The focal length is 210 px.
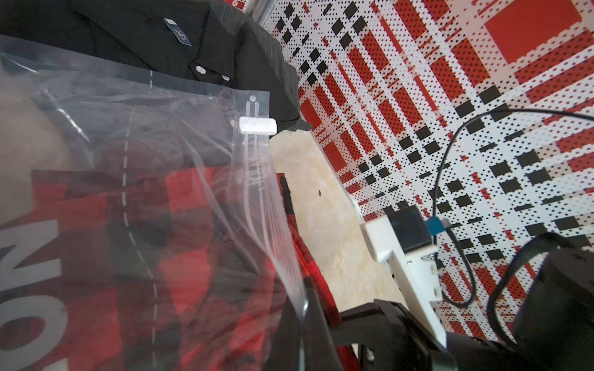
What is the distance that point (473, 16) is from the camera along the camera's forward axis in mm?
310

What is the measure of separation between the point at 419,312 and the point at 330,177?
291 mm

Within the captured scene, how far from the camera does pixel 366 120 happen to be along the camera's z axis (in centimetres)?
44.5

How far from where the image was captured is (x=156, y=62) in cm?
23.1

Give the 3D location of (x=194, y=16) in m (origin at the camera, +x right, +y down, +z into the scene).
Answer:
(-0.151, -0.224, 0.297)

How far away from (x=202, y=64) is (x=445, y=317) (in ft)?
2.209

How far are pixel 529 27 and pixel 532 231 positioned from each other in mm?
292

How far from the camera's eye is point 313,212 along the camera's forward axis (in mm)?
352

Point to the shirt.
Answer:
[192,257]

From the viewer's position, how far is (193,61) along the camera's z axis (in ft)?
0.881

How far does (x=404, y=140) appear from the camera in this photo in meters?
0.415

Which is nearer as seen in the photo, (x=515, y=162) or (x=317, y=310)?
(x=317, y=310)

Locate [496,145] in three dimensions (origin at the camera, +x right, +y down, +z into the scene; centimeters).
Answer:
(32.2, -5.8, 33.9)

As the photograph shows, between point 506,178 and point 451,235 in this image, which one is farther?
point 451,235

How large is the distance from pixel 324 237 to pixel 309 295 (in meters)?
0.264

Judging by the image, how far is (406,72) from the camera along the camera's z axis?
379 mm

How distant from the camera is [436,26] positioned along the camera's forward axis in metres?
0.337

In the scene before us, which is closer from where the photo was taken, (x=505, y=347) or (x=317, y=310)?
(x=317, y=310)
